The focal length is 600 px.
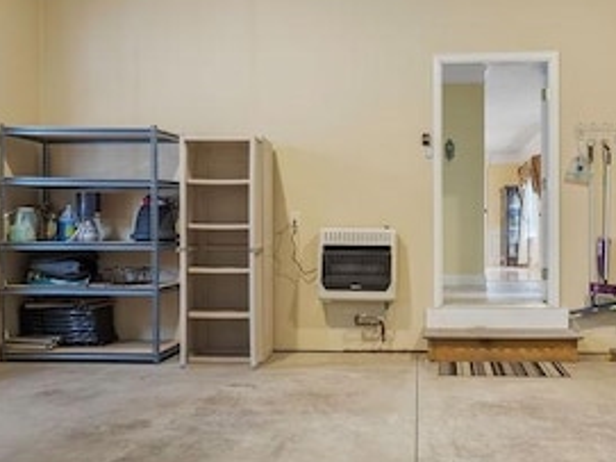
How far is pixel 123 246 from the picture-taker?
14.8ft

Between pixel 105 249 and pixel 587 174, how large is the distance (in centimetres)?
365

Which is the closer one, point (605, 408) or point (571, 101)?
point (605, 408)

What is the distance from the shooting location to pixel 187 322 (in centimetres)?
451

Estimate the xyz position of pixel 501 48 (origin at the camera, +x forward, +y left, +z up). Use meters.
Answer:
(4.60, -1.55, 1.43)

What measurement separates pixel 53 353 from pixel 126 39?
8.35ft

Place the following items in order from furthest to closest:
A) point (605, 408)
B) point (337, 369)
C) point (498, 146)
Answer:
point (498, 146) → point (337, 369) → point (605, 408)

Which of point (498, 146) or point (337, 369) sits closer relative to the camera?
point (337, 369)

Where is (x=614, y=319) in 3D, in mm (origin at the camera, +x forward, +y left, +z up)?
(4363, -2398, -690)

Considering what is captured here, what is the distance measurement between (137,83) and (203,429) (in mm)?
3240

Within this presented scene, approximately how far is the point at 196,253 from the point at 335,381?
170cm

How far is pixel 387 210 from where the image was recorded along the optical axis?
4.75 m

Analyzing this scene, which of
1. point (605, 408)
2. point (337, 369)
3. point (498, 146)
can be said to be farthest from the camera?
point (498, 146)

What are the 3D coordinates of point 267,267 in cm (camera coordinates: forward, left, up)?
(470, 28, -29)

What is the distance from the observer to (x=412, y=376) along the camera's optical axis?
12.7 ft

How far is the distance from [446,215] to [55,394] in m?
4.89

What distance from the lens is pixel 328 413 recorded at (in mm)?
3066

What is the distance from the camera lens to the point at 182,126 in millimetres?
5076

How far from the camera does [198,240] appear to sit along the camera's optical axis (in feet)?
16.1

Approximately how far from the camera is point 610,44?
4449mm

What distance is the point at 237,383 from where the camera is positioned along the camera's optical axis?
12.5 feet

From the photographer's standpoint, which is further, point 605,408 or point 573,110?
point 573,110

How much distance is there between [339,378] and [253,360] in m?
0.75
